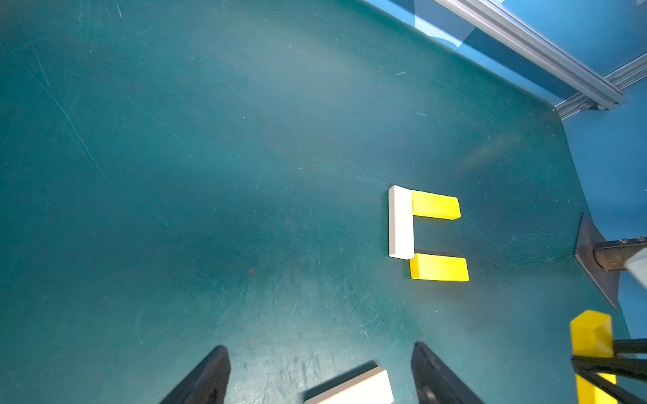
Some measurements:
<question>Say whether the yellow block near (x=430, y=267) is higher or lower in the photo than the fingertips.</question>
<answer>higher</answer>
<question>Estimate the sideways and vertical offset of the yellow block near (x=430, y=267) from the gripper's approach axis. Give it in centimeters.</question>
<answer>right: 13.5, down: 9.8</answer>
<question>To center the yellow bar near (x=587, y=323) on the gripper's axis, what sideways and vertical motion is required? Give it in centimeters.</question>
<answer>right: 22.8, down: 8.0</answer>
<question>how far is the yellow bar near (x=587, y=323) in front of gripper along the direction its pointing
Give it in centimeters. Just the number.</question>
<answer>6.8</answer>
